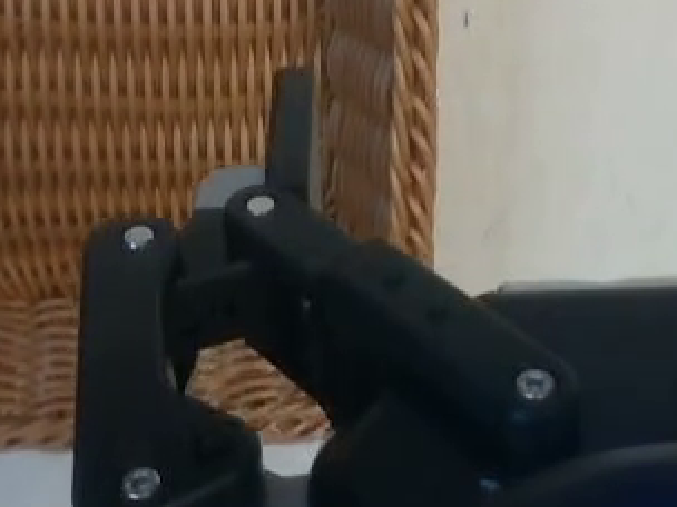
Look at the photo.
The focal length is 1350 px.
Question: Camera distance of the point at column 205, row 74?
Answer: Maybe 43.9 centimetres.

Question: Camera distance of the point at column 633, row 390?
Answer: Maybe 14.1 centimetres.

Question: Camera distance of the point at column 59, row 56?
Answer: Maybe 43.6 centimetres.

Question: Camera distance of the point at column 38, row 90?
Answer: Maybe 44.2 centimetres.

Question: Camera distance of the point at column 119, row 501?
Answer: Maybe 14.2 centimetres.

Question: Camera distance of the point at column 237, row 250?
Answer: Maybe 18.0 centimetres.

